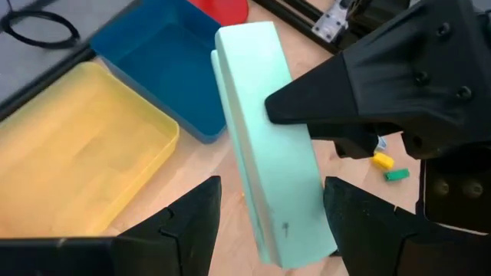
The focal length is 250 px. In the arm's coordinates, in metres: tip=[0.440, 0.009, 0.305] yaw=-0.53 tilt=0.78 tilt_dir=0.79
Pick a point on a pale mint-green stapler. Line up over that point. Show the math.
Pale mint-green stapler: pixel (281, 181)
Where the gripper would land: (270, 183)
Gap right in the picture ~ 0.003 m
Gap up in the picture ~ 0.001 m
Picture right, in the arm's axes = (cos(yaw), sin(yaw)) = (cos(-0.53), sin(-0.53)) = (0.863, -0.506)
Picture up, in the arm's axes = (-sin(yaw), cos(yaw)) = (0.506, 0.863)
Move = gap right * picture right + gap up * picture up = 0.003 * (0.863, -0.506) + 0.001 * (0.506, 0.863) = (0.003, -0.001) m
Target = tip + move = (0.440, 0.009) + (0.003, -0.001) = (0.443, 0.008) m
Length of the move = sqrt(0.003**2 + (-0.001)**2) = 0.003 m
Lined up already (within 0.02 m)? 0.003 < 0.02, so yes
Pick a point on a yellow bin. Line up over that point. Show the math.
Yellow bin: pixel (89, 139)
Where the gripper would land: (270, 183)
Gap right in the picture ~ -0.198 m
Gap up in the picture ~ 0.132 m
Picture right, in the arm's axes = (cos(yaw), sin(yaw)) = (cos(-0.53), sin(-0.53)) = (0.863, -0.506)
Picture up, in the arm's axes = (-sin(yaw), cos(yaw)) = (0.506, 0.863)
Move = gap right * picture right + gap up * picture up = -0.198 * (0.863, -0.506) + 0.132 * (0.506, 0.863) = (-0.104, 0.214) m
Target = tip + move = (0.440, 0.009) + (-0.104, 0.214) = (0.336, 0.223) m
Length of the move = sqrt((-0.104)**2 + 0.214**2) = 0.238 m
Lined up already (within 0.02 m)? 0.238 >= 0.02, so no
